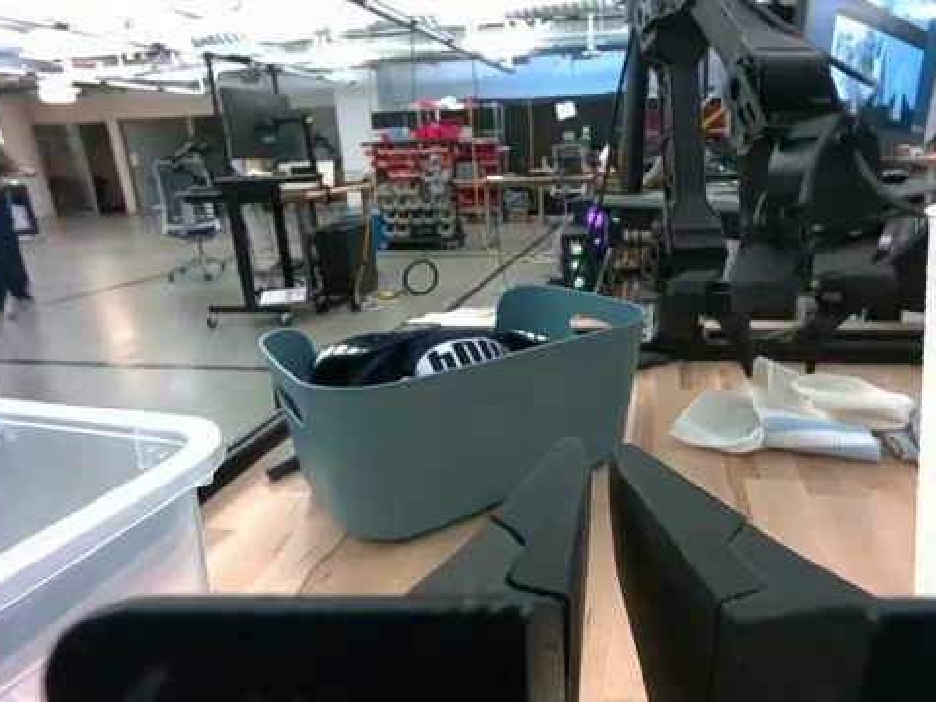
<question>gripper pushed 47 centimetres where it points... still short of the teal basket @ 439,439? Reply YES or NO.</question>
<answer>NO</answer>
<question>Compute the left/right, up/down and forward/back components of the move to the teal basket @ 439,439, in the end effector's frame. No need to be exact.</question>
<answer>Go 7 centimetres left, 11 centimetres down and 22 centimetres forward.</answer>
